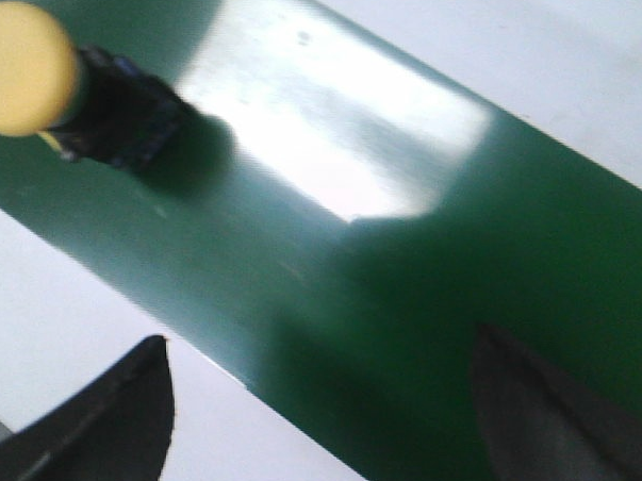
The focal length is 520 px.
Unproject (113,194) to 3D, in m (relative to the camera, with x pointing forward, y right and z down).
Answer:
(0.220, -0.087, -0.019)

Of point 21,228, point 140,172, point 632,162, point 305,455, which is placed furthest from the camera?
point 21,228

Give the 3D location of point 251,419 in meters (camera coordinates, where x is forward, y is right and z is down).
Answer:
(0.286, -0.037, 0.097)

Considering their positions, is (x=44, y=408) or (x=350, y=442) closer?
(x=350, y=442)

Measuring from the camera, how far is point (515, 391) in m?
0.094

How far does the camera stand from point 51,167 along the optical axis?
22.4 centimetres

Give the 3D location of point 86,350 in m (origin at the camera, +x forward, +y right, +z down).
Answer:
(0.298, -0.132, 0.062)

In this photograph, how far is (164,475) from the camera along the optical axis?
0.963 ft

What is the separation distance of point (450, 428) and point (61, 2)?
23.7cm

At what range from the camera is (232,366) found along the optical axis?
0.702ft

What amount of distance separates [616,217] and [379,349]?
0.099m

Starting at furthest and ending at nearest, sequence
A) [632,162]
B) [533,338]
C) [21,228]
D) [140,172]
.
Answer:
[21,228] > [632,162] > [140,172] > [533,338]

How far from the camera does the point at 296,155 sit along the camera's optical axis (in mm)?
208

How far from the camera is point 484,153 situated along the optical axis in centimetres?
19.8

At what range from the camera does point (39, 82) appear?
0.419 ft

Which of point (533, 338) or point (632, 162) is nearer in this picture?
point (533, 338)

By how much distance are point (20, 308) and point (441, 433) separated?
0.242 meters

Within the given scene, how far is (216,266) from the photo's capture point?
214mm

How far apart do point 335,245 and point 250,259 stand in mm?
35

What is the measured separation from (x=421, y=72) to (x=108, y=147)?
11.8cm

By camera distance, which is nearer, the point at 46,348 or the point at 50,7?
the point at 50,7

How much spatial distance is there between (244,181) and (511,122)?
0.345ft

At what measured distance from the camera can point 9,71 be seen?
5.00 inches
